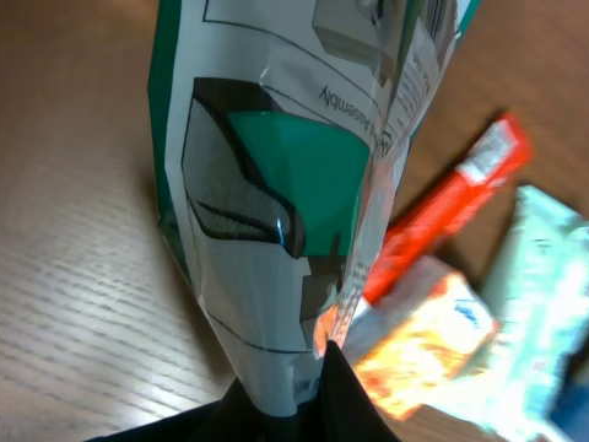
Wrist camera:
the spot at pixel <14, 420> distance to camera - 19.2 centimetres.
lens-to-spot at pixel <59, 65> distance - 16.8 centimetres.
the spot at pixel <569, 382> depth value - 24.3 centimetres.
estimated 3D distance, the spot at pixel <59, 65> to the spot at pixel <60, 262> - 8.7 centimetres.
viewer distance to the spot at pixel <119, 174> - 18.1 centimetres.
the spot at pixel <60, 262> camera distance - 18.3 centimetres.
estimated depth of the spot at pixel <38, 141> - 17.2 centimetres.
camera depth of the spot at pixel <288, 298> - 6.1 centimetres.
